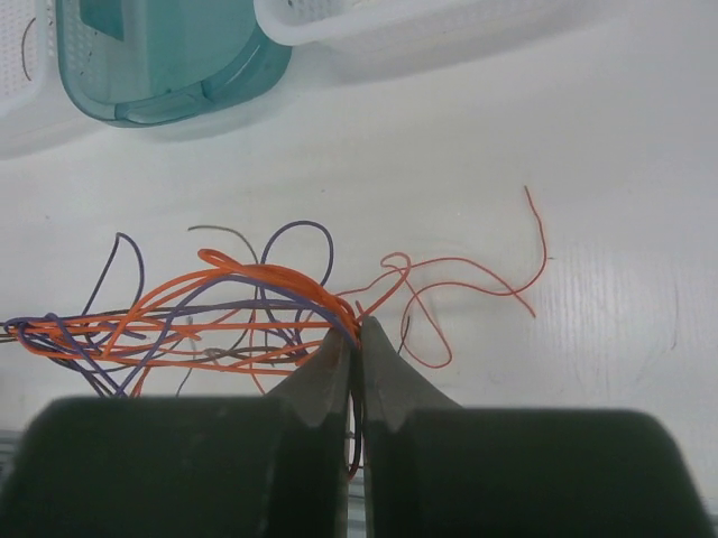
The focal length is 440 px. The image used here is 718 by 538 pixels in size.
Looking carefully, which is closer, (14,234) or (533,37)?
(533,37)

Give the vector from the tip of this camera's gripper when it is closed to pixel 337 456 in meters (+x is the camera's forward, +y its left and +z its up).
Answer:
(-0.085, 0.002, -0.011)

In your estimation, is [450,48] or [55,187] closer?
[450,48]

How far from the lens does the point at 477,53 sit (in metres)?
0.393

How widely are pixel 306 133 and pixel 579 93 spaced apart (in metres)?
0.250

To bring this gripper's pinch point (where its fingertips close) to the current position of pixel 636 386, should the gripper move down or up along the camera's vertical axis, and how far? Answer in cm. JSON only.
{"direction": "down", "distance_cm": 7.7}

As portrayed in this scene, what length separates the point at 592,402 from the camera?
345 millimetres

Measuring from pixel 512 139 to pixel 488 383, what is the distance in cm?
21.2

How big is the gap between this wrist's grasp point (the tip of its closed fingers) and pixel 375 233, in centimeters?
27.3

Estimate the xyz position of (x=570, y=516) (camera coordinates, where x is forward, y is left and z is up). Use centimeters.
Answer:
(2.9, -1.4, -1.7)

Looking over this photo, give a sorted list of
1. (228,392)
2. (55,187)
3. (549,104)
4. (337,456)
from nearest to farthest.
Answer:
(337,456)
(549,104)
(228,392)
(55,187)

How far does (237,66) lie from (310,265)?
18.8cm

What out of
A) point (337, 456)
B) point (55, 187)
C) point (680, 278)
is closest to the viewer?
point (337, 456)

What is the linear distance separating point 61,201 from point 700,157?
677 mm

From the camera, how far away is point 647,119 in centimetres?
35.3

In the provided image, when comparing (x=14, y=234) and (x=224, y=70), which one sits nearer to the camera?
(x=224, y=70)

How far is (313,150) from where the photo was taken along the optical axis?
0.442 m

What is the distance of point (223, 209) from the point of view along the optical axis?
0.474m

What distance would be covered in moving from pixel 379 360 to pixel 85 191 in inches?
22.51

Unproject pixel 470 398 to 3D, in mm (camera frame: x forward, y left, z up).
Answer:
(383, -94, -115)

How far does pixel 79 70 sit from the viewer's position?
17.55 inches

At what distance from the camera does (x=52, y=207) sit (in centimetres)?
55.7

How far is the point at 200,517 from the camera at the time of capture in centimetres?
2.9

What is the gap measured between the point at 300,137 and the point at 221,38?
0.497 ft

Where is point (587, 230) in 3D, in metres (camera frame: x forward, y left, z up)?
(0.356, -0.181, 0.029)

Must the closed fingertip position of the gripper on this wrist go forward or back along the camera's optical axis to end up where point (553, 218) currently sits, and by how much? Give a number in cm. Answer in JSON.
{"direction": "forward", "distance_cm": 21.5}

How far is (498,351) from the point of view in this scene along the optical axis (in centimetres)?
37.8
